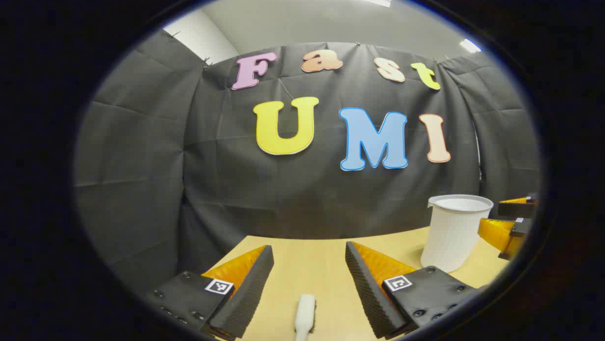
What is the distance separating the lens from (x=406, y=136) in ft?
2.04

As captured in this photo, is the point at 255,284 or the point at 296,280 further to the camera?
the point at 296,280

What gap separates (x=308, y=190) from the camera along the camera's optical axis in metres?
0.70

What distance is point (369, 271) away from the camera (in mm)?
78

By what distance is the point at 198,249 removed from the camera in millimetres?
733

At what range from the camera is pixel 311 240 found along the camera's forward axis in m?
0.71

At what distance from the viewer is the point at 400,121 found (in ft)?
2.03

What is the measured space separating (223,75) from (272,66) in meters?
0.34

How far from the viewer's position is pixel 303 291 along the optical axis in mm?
335

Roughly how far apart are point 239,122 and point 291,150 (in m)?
0.33

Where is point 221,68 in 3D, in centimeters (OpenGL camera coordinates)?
(-56.1, 79.8, -74.9)

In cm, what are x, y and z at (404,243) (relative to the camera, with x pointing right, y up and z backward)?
(47.6, -38.5, -54.6)

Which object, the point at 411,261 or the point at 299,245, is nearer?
the point at 411,261

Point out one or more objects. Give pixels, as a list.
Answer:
- black cloth wall (139,156)

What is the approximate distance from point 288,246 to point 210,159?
0.65 meters

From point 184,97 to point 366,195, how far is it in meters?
1.25

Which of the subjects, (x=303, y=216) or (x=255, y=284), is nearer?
(x=255, y=284)

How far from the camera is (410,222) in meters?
0.65
